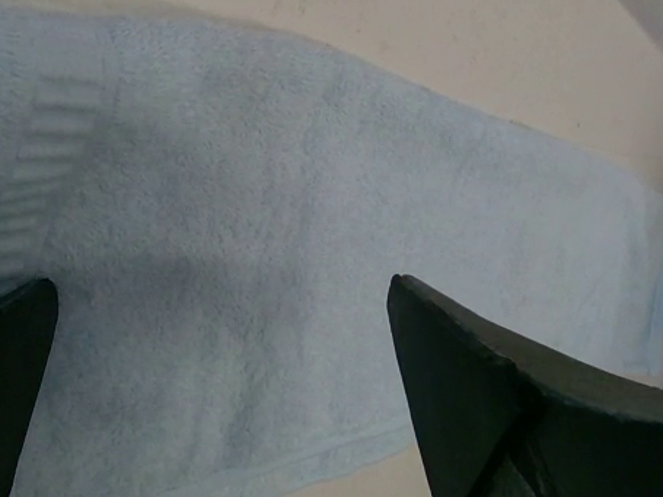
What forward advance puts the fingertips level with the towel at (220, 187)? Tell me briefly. Estimated 4.5 cm.
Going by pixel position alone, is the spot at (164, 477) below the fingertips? Yes.
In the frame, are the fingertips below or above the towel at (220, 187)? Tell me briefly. In the frame, the fingertips are below the towel at (220, 187).
